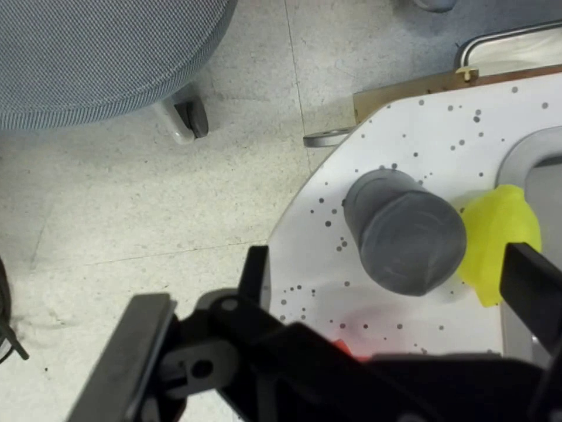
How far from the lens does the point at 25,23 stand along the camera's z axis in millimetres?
323

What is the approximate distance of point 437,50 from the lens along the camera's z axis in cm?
70.0

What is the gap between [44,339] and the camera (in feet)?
2.99

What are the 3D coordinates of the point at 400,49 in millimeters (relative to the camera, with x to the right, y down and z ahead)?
(199, -270, 704)

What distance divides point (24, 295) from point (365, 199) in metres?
0.90

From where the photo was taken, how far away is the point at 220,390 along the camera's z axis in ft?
0.38

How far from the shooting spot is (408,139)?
21.0 centimetres

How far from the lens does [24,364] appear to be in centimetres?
93.1

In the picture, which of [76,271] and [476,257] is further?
[76,271]

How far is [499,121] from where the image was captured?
8.06 inches

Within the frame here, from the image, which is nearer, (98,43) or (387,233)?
(387,233)

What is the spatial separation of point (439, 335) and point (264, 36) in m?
0.61

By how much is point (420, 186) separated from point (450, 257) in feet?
0.15

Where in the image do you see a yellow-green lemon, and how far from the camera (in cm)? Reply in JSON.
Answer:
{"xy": [497, 234], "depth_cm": 18.6}

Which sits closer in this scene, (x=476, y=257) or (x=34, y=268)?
(x=476, y=257)

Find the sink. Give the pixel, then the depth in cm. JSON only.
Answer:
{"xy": [532, 143], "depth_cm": 20.4}

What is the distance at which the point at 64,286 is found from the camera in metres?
0.88

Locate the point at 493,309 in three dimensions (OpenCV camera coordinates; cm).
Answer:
(11.7, 5.4, 22.8)

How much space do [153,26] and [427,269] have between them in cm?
26.8
